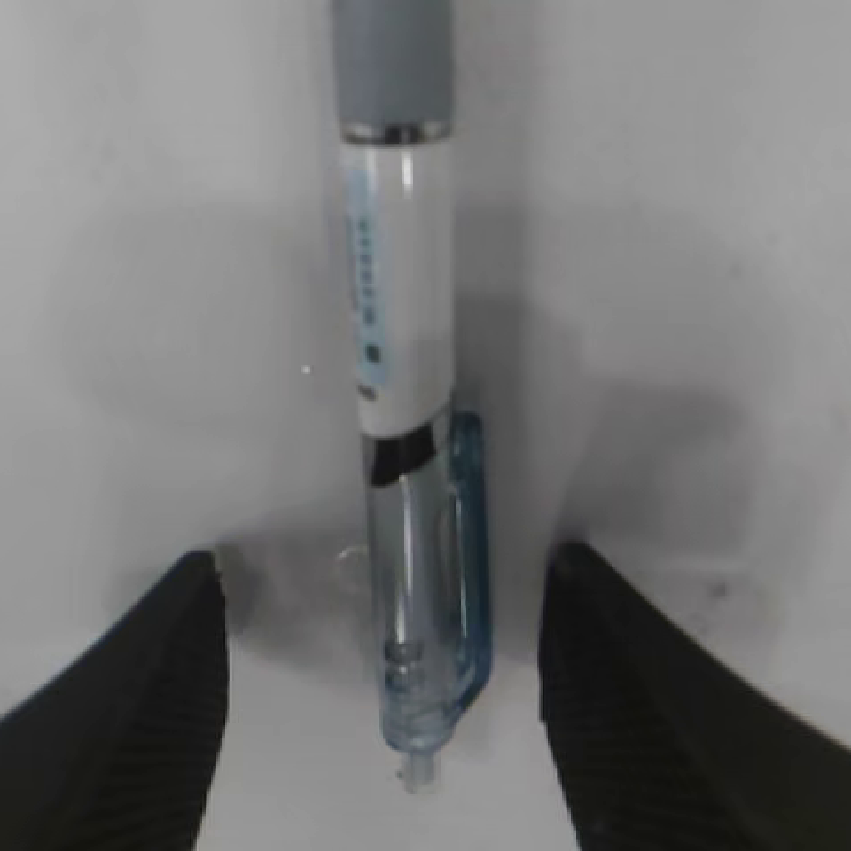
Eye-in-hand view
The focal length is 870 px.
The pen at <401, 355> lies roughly 38 mm from the fingertips.
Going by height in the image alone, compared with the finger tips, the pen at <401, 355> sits higher.
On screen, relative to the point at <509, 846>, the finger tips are higher.
